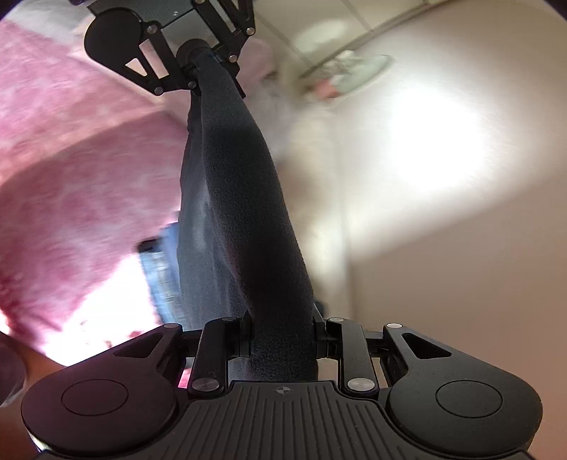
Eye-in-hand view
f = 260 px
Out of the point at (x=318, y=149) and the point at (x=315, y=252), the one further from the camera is the point at (x=318, y=149).
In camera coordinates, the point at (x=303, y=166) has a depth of 917 millimeters.
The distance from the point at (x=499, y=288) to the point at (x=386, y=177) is 544 millimeters.
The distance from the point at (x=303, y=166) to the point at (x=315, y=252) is 350 millimeters.
